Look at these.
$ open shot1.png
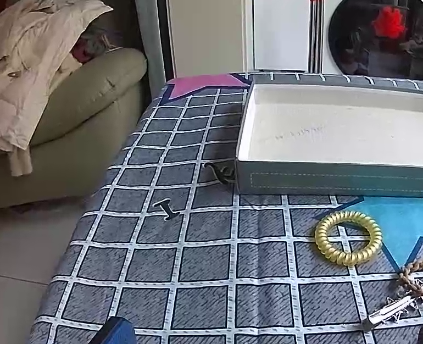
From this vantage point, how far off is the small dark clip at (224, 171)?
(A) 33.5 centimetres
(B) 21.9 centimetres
A
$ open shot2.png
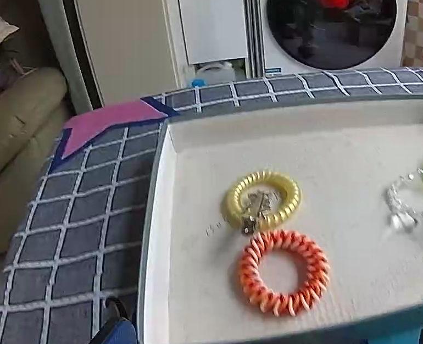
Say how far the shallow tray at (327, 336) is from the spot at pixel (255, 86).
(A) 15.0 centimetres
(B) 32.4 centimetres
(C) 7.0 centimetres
B
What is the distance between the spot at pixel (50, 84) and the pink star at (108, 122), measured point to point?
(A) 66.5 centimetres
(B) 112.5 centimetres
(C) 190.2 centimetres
A
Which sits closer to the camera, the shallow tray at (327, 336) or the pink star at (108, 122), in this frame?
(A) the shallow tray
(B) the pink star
A
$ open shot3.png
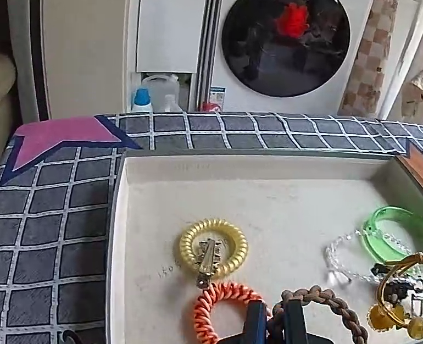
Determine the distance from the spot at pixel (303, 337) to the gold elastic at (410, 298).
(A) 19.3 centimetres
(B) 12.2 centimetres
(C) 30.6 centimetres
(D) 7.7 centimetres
A
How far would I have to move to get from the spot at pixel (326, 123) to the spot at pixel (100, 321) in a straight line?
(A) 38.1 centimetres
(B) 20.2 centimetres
A
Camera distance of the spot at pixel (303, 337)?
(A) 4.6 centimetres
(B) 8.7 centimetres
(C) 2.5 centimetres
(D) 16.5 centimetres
B
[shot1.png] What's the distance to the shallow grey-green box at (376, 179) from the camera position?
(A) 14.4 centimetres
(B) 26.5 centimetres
B
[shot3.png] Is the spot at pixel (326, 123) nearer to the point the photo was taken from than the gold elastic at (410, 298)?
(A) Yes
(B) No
B
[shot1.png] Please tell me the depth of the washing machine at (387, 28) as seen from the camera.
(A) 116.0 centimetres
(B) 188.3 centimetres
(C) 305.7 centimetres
A
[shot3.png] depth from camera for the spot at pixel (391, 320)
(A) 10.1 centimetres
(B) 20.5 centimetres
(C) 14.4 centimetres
C
